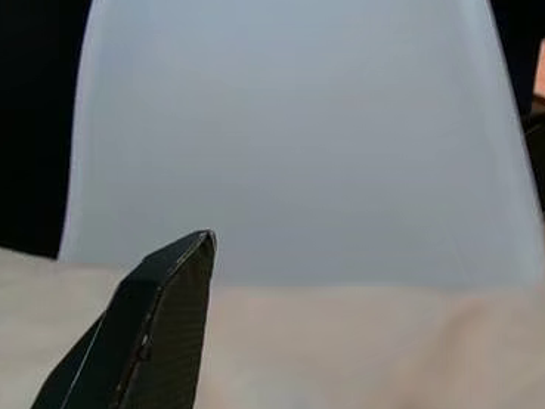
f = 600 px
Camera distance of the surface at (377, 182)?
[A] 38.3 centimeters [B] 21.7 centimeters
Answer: [A]
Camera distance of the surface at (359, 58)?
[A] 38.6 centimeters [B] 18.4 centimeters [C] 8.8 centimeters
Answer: [A]
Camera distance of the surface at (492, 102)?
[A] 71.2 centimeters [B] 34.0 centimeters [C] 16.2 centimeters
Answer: [B]
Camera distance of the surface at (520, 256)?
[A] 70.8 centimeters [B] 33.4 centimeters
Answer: [B]
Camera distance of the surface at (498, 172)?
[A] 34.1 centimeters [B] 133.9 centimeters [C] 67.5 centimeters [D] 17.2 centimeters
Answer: [A]
